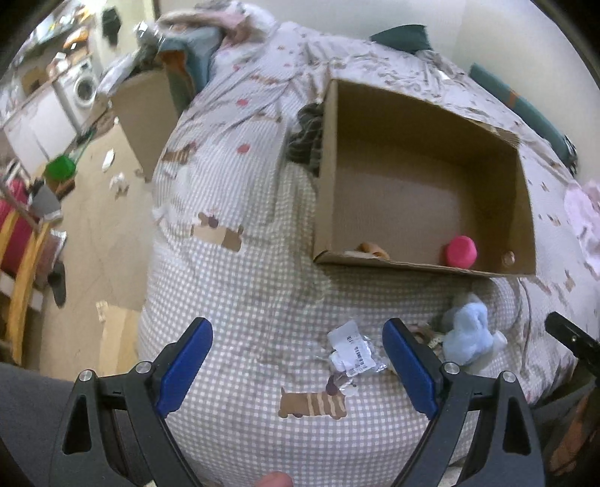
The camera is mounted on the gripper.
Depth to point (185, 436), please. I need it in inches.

5.9

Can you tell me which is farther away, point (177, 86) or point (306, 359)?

point (177, 86)

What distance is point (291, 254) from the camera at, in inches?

9.8

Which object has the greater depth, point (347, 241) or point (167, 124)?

point (167, 124)

